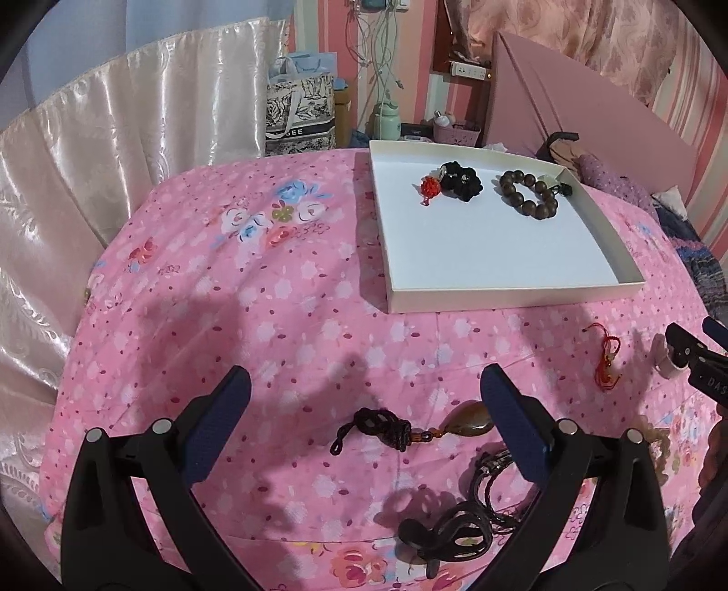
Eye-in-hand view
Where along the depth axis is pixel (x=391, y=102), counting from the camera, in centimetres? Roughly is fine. That's 96cm.
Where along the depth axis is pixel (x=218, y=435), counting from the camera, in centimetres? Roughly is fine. That's 7cm.
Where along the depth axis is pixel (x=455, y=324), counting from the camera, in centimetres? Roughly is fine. That's 22cm.
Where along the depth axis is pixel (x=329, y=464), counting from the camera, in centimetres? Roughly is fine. That's 16cm.
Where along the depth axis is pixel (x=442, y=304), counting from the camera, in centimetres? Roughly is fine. That's 21cm.
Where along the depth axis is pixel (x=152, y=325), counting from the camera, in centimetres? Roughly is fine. That's 20cm.
